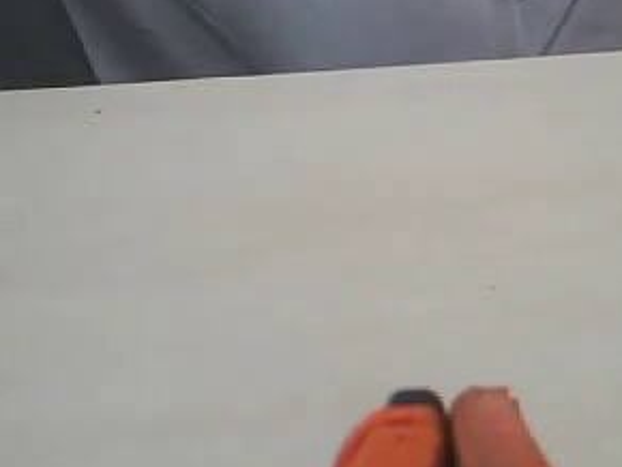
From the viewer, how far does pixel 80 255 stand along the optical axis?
541 mm

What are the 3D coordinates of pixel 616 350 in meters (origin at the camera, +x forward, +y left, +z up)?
(0.425, -0.125, -0.048)

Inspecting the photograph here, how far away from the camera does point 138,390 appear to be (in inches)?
17.50

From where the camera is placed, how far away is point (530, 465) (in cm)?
9.7

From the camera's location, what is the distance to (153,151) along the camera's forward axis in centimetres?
63.5

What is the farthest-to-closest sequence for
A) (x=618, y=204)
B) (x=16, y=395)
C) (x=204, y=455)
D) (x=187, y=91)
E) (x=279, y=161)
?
(x=187, y=91)
(x=279, y=161)
(x=618, y=204)
(x=16, y=395)
(x=204, y=455)

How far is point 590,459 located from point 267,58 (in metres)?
0.604

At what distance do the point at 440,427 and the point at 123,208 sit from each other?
0.486 metres

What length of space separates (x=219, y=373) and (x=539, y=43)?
513mm

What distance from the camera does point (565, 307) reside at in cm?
45.5

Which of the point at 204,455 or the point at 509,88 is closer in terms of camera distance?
the point at 204,455

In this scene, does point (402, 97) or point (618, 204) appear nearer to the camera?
point (618, 204)

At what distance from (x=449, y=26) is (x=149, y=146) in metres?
0.325

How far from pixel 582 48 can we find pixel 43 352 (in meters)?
0.544

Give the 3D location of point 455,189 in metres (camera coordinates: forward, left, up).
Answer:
(0.555, -0.077, 0.023)

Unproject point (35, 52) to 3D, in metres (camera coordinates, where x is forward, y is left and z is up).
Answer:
(1.102, 0.274, 0.183)

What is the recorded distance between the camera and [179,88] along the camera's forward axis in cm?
71.3

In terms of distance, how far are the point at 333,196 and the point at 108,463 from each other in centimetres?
20.7

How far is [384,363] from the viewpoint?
1.438 feet

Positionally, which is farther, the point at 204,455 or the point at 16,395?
the point at 16,395

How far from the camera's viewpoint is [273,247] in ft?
1.725

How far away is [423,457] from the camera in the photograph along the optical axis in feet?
0.323

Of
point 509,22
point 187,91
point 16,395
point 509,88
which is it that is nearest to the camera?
point 16,395
